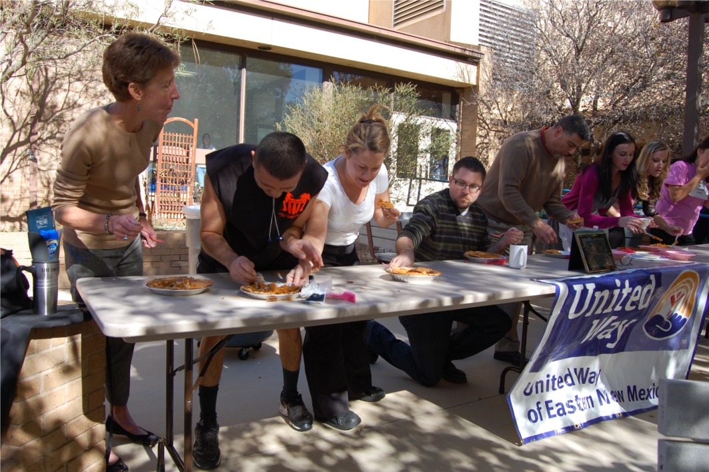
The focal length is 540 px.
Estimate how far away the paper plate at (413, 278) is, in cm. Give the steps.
Opposite edges: (389, 273), (437, 275)
Real size: about 24.5 cm
Size in the image = sqrt((437 - 389)^2 + (275 - 273)^2) = 48 px
Depth = focal length * real size / size in the image = 540 * 24.5 / 48 = 275.6 cm
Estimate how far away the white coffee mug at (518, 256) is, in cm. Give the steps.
Opposite edges: (518, 244), (518, 268)
Real size: about 15.1 cm
Size in the image = 268 - 244 = 24 px
Depth = focal length * real size / size in the image = 540 * 15.1 / 24 = 339.8 cm
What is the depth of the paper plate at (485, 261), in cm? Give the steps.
Opposite edges: (467, 260), (506, 260)
Real size: about 25.4 cm
Size in the image = 506 - 467 = 39 px
Depth = focal length * real size / size in the image = 540 * 25.4 / 39 = 351.7 cm
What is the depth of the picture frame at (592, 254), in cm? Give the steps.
Opposite edges: (568, 267), (616, 267)
Real size: about 29.7 cm
Size in the image = 616 - 568 = 48 px
Depth = focal length * real size / size in the image = 540 * 29.7 / 48 = 334.1 cm
